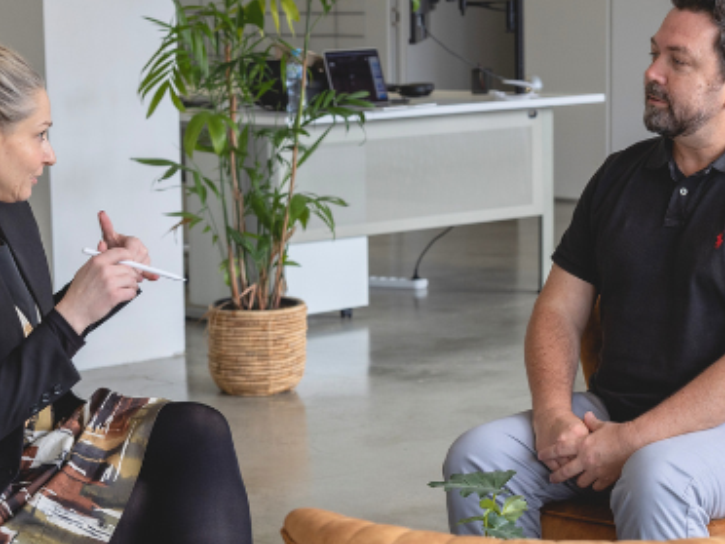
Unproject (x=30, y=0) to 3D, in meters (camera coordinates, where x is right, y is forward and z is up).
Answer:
(-1.08, 5.00, 0.88)

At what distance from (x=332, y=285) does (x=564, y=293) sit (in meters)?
3.39

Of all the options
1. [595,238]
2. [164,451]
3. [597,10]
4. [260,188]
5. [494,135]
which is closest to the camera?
[164,451]

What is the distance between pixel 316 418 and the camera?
15.1 feet

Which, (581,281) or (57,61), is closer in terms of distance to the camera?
(581,281)

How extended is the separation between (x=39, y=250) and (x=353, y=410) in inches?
93.9

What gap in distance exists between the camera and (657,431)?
232 cm

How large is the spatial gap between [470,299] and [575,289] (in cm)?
386

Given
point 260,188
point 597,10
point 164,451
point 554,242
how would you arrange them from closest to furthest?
point 164,451 < point 260,188 < point 554,242 < point 597,10

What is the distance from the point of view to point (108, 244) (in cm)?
234

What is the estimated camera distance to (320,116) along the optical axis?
4.94m

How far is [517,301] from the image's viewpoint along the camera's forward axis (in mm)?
6438

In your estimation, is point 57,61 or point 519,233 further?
point 519,233

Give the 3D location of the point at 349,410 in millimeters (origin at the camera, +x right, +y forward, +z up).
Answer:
(-39, 4680, -426)

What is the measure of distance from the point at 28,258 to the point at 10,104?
0.29 meters

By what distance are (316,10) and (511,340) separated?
217 inches

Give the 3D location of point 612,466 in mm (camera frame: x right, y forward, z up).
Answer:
(388, 2349, -302)

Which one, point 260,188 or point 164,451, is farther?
point 260,188

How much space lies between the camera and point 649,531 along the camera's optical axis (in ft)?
7.12

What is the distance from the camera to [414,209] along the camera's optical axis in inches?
237

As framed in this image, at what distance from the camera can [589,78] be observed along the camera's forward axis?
9.55 meters

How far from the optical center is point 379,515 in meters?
3.63

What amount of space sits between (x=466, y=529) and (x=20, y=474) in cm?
67
